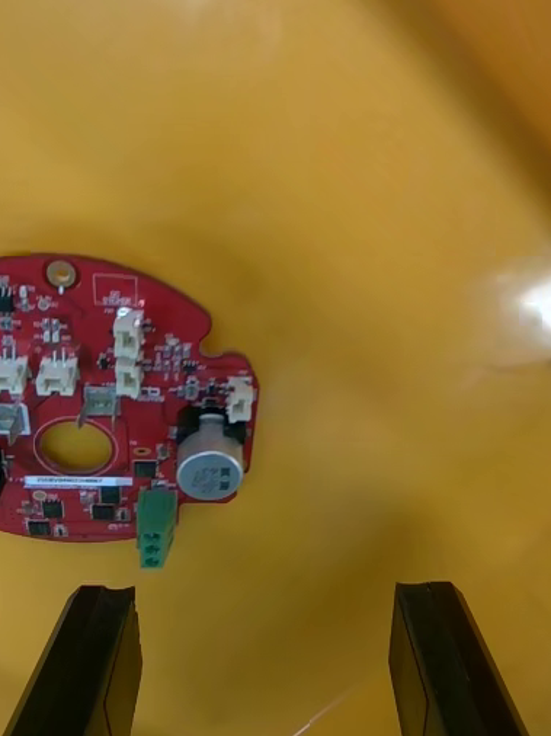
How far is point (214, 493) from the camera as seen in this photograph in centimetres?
13.9

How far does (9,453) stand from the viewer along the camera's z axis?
0.479 feet

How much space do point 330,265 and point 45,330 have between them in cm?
6.9

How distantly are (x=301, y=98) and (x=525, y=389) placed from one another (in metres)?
0.102

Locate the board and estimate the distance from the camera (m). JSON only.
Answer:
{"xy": [83, 415], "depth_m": 0.136}

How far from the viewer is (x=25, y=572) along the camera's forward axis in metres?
0.174

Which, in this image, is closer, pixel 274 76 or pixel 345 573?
pixel 274 76

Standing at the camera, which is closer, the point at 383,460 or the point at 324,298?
the point at 324,298

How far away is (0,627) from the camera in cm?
18.3

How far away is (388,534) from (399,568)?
15mm

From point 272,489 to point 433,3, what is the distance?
13.1 cm

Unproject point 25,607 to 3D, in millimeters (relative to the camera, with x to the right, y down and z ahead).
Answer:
(-78, 74, 180)

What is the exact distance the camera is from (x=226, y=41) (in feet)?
0.385

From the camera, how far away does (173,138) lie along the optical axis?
12.5 centimetres

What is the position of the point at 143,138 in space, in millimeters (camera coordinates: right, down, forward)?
(-30, -51, 124)

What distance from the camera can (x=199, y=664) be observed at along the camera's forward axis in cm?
20.1

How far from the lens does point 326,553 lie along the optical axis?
185 millimetres

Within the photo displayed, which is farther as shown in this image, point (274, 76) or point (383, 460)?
point (383, 460)
